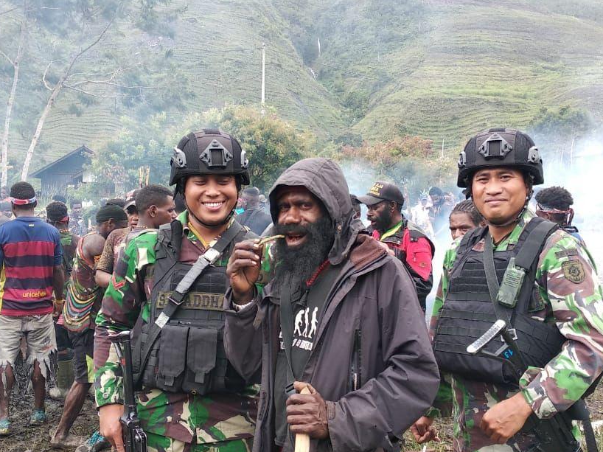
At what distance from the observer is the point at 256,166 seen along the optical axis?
26862 mm

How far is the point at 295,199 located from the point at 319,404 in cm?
75

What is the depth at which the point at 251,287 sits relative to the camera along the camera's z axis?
2.14 meters

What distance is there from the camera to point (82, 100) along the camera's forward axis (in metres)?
24.7

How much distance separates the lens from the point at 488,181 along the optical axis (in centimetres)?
247

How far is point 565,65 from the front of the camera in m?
69.8

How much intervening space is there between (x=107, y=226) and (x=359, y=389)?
4.04 m

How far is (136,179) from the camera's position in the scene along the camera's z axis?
95.0 ft

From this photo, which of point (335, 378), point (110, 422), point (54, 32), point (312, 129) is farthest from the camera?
point (312, 129)

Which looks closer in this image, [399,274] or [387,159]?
[399,274]

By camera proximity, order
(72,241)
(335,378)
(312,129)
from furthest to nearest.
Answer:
(312,129), (72,241), (335,378)

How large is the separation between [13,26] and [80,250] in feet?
78.7

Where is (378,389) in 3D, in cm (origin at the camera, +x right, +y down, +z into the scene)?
(26, 55, 181)

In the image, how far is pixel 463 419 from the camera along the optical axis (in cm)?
244

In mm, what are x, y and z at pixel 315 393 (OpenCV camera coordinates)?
(45, 569, 1823)

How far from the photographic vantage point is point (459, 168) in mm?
2739

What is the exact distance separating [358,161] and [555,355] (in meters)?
42.9

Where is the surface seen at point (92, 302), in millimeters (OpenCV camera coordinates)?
(-1988, 729, 5058)

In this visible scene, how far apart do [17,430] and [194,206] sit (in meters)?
4.04

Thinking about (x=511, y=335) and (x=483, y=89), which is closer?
(x=511, y=335)

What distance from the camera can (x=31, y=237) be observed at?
5.21 metres

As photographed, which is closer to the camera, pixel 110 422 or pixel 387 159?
pixel 110 422

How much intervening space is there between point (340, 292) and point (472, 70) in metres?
75.8
